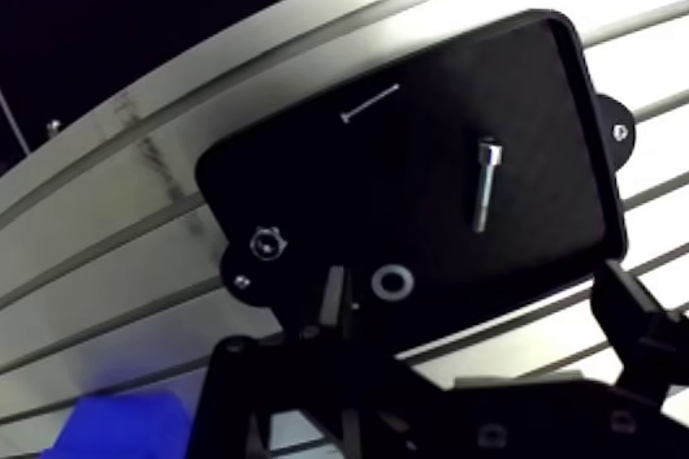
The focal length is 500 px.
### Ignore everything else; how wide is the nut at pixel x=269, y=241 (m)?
That'd be about 0.019 m.

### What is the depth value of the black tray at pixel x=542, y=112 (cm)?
It's 24.1 cm away.

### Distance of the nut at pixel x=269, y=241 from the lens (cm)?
Maybe 26.0 cm.

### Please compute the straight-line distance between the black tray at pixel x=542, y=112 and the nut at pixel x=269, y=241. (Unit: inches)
About 6.2 in, straight-line.

